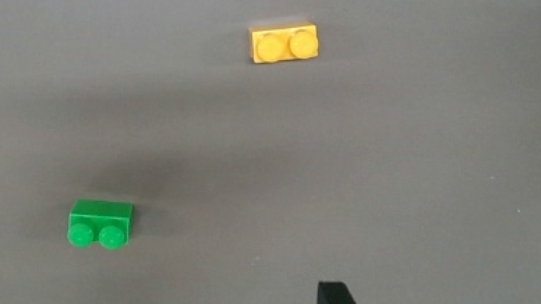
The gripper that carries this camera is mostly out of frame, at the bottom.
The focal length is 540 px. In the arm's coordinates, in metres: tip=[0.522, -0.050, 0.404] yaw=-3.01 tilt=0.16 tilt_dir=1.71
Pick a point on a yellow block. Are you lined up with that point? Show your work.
Yellow block: pixel (293, 41)
Spot straight below the gripper: (183, 51)
Gap right in the picture ≈ 0.107 m
Gap up in the picture ≈ 0.015 m
Picture right, in the arm's axes = (cos(yaw), sin(yaw)) = (cos(-3.01), sin(-3.01)) = (-0.991, -0.131)
Picture up, in the arm's axes = (-sin(yaw), cos(yaw)) = (0.131, -0.991)
Move = gap right · picture right + gap up · picture up = 0.107 · (-0.991, -0.131) + 0.015 · (0.131, -0.991) = (-0.104, -0.029) m
Target = tip + move = (0.522, -0.050) + (-0.104, -0.029) = (0.418, -0.079) m
Distance to move = √((-0.104)² + (-0.029)²) = 0.108 m
Lined up (within 0.02 m)? 0.108 ≥ 0.02, so no
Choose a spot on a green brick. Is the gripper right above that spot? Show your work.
Green brick: pixel (101, 222)
Spot straight below the gripper: (183, 51)
Gap right in the picture ≈ -0.091 m
Gap up in the picture ≈ -0.174 m
Picture right, in the arm's axes = (cos(yaw), sin(yaw)) = (cos(-3.01), sin(-3.01)) = (-0.991, -0.131)
Picture up, in the arm's axes = (-sin(yaw), cos(yaw)) = (0.131, -0.991)
Move = gap right · picture right + gap up · picture up = -0.091 · (-0.991, -0.131) + (-0.174) · (0.131, -0.991) = (0.067, 0.184) m
Target = tip + move = (0.522, -0.050) + (0.067, 0.184) = (0.589, 0.134) m
Distance to move = √(0.067² + 0.184²) = 0.196 m
Lined up (within 0.02 m)? 0.196 ≥ 0.02, so no
